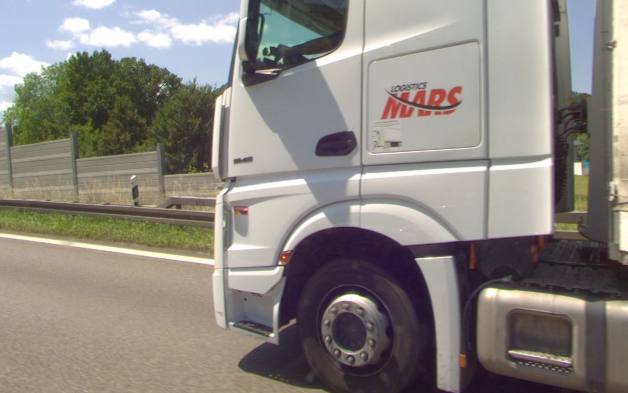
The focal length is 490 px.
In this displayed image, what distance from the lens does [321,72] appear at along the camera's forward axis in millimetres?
3319

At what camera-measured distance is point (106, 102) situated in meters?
55.6

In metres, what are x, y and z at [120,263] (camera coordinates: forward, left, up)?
(8.25, 3.22, -1.07)

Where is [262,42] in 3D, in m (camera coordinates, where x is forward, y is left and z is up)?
(3.57, 0.38, 1.09)

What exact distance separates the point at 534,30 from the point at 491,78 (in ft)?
1.08

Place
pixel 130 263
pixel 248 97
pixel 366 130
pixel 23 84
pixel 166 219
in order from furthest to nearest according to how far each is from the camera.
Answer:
pixel 23 84 > pixel 166 219 > pixel 130 263 > pixel 248 97 > pixel 366 130

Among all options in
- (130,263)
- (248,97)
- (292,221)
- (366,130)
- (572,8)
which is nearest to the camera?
(572,8)

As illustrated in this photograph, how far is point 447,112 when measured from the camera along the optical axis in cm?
293

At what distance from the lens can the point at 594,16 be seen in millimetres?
2348

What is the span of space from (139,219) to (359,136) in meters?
8.35

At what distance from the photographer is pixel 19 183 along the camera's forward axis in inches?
692

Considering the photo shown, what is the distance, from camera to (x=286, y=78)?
3479 millimetres

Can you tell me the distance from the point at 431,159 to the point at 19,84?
81099 millimetres

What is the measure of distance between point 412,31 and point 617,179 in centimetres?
190

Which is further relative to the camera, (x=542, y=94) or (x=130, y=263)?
(x=130, y=263)

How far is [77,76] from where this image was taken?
5847 centimetres

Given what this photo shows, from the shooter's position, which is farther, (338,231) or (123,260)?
(123,260)

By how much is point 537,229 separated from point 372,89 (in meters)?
1.27

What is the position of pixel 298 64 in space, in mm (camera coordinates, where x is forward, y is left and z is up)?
(3425, 109, 890)

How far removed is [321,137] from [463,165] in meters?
0.98

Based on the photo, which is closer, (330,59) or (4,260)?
(330,59)

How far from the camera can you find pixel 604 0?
2.45 m

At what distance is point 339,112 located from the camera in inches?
128
